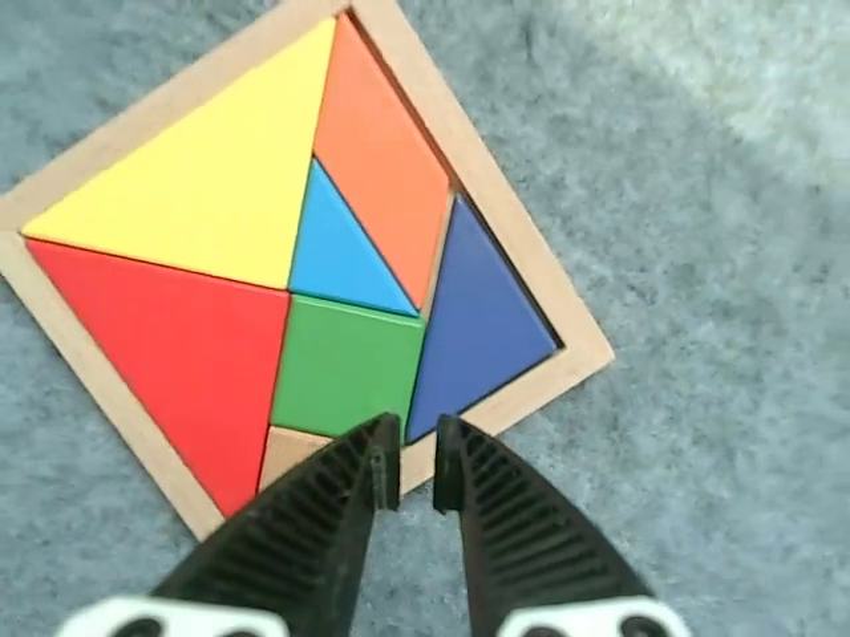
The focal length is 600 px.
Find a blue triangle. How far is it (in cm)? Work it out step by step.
Position in the image: (338, 266)
Endpoints: (288, 287), (366, 236)
Span in the image = √((366 − 288)² + (287 − 236)²) = 93 px
Real span ≈ 2.3 cm
Depth = focal length × real span / span in the image = 600 × 2.3 / 93 = 14.8 cm
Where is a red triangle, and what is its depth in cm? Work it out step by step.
Position in the image: (193, 341)
Endpoints: (125, 380), (251, 287)
Span in the image = √((251 − 125)² + (380 − 287)²) = 157 px
Real span ≈ 4.1 cm
Depth = focal length × real span / span in the image = 600 × 4.1 / 157 = 15.7 cm
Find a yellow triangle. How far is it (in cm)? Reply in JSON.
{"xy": [205, 199], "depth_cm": 14.7}
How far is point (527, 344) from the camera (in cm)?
15.6
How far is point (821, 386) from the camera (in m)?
0.166
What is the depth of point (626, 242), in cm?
16.1
